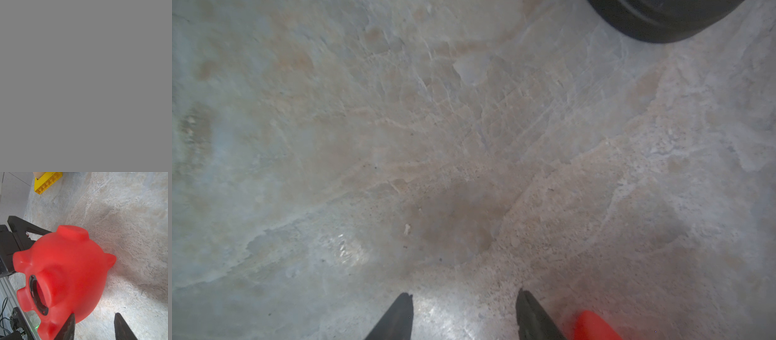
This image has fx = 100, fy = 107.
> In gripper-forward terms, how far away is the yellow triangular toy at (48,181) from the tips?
Roughly 24.0 cm ahead of the tips.
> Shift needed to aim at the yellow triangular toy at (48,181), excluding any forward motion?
Translate 12.1 cm to the left and 15.0 cm up.
